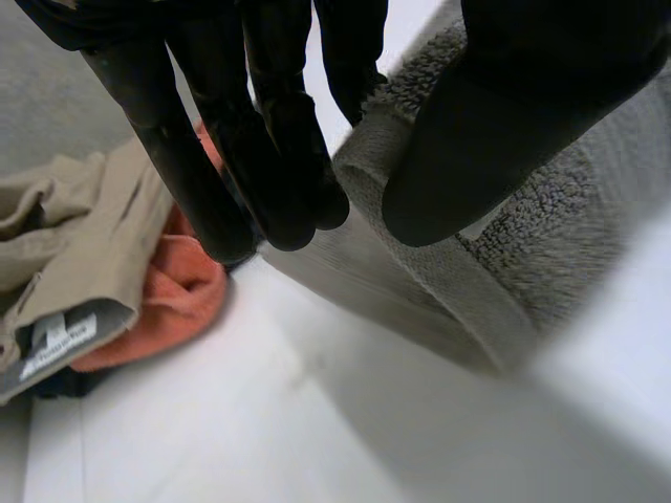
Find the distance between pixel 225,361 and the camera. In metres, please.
0.295 metres.
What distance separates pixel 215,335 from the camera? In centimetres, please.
31.9 centimetres.
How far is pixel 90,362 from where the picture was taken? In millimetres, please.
323 millimetres.
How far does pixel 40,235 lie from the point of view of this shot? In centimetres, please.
38.0 centimetres.
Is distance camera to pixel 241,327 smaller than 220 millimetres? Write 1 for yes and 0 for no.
0
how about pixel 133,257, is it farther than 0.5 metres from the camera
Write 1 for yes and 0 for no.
0
